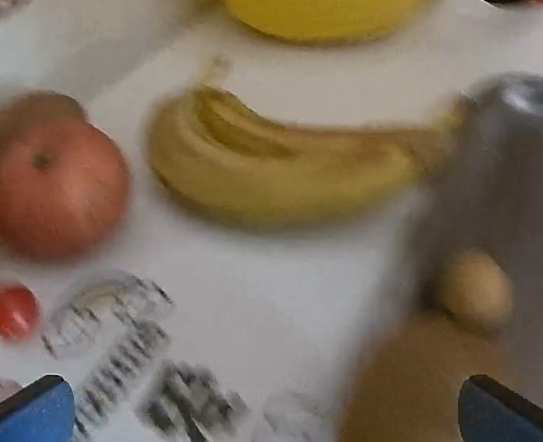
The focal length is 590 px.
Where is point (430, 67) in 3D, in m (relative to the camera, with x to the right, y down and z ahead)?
(0.111, -0.108, 0.400)

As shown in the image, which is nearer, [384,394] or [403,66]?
[384,394]

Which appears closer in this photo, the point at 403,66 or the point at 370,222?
the point at 370,222

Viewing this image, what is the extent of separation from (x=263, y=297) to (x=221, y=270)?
0.026 metres

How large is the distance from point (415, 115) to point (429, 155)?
0.235 feet

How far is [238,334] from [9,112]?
182mm

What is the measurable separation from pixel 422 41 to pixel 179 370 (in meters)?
0.314

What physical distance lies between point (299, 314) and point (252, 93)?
0.189 metres

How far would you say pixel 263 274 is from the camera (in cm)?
27.0

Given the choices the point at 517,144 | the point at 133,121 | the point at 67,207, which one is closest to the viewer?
the point at 67,207

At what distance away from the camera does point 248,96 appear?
39.0 centimetres

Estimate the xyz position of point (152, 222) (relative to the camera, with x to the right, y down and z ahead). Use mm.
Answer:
(-61, 1, 303)

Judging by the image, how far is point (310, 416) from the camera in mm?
214

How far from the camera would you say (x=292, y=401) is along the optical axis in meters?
0.220

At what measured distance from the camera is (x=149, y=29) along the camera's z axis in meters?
0.459

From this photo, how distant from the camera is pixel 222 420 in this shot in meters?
0.216

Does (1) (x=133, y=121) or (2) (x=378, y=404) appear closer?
(2) (x=378, y=404)

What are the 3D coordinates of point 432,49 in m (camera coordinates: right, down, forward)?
(0.119, -0.128, 0.419)

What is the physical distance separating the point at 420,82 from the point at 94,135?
0.221 metres

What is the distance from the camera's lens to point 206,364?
236mm

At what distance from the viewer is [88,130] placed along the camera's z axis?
0.909 ft

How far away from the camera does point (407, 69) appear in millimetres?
401

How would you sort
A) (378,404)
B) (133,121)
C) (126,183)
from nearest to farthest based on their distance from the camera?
(378,404) → (126,183) → (133,121)
